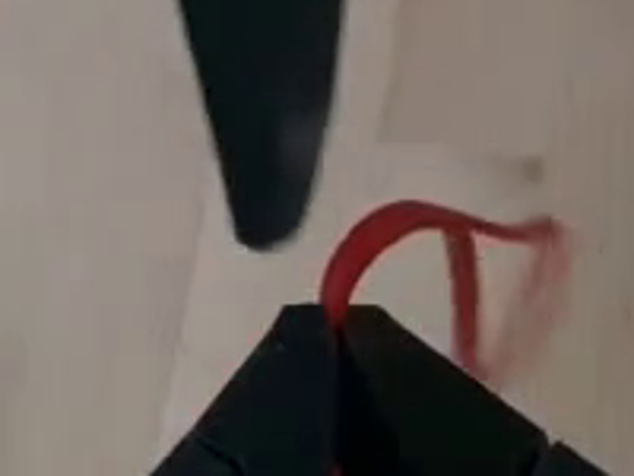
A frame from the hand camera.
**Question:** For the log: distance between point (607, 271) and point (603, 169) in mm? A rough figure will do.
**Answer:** Looks like 29 millimetres.

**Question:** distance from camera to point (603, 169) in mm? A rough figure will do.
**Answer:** It's 292 millimetres away.

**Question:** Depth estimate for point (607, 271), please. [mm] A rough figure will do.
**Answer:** That's 283 millimetres.

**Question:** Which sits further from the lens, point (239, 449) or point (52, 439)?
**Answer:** Point (52, 439) is the more distant one.

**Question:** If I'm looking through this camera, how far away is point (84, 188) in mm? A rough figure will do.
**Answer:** It's roughly 313 millimetres from the lens.

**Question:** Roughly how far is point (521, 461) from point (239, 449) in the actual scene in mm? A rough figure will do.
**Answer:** That's roughly 19 millimetres.

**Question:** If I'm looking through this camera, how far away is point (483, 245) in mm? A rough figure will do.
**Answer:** The camera is 290 millimetres from point (483, 245).

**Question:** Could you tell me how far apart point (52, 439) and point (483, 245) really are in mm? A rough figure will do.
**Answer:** Just about 132 millimetres.

